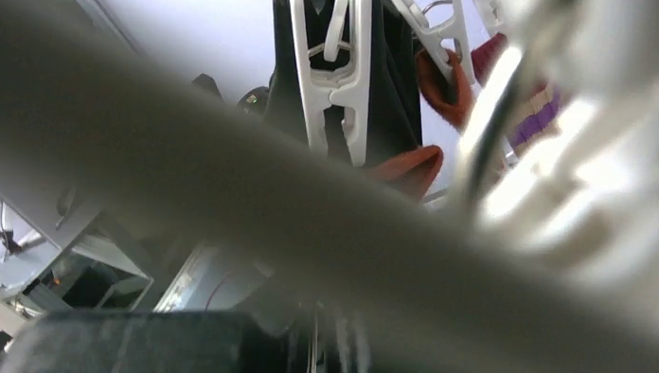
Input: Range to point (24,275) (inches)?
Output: 91.3 inches or so.
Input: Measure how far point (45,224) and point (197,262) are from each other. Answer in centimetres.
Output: About 151.5 centimetres, straight-line.
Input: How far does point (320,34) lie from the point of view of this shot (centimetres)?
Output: It's 11.2 centimetres away.
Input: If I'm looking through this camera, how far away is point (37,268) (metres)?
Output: I'd estimate 2.301 metres.
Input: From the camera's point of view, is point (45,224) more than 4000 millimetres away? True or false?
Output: false
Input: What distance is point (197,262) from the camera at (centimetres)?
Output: It's 112.5 centimetres away.
